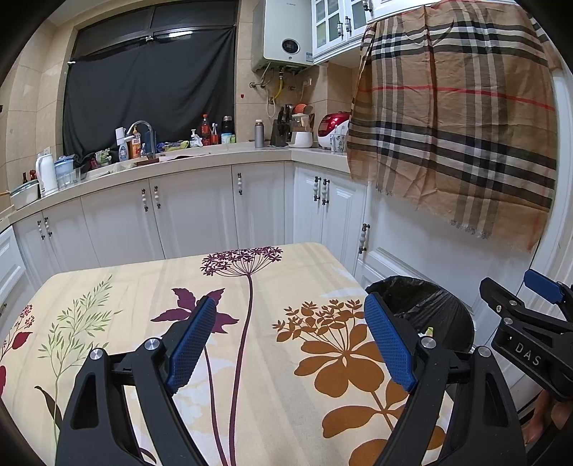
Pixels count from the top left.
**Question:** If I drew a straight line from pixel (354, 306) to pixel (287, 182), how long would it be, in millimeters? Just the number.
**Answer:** 1005

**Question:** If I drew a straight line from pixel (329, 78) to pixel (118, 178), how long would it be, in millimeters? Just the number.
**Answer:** 1419

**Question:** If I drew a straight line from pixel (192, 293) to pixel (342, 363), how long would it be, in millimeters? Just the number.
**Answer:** 257

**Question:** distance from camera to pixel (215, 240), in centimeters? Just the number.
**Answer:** 117.7

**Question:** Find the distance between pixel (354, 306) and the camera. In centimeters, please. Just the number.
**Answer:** 30.8

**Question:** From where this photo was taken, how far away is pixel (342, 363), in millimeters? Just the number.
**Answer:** 223

